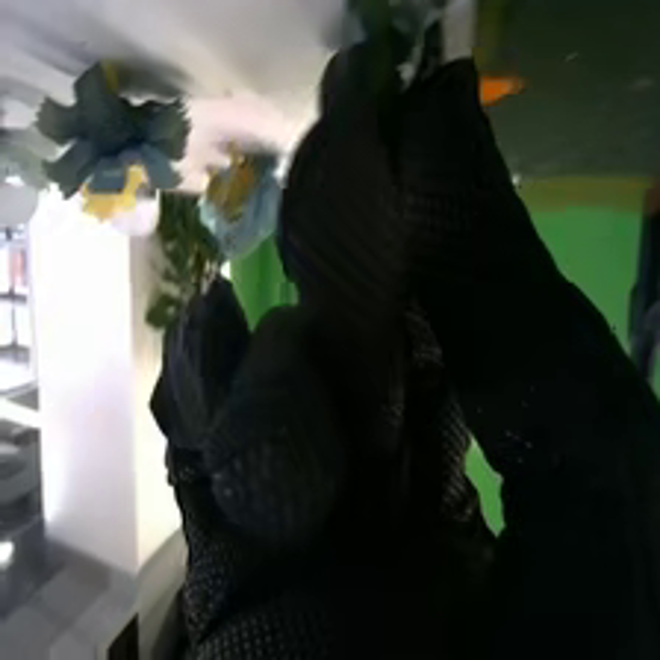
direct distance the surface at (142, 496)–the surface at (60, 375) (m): 0.93
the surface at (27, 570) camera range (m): 2.98
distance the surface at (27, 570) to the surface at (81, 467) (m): 0.80
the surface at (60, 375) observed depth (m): 2.84
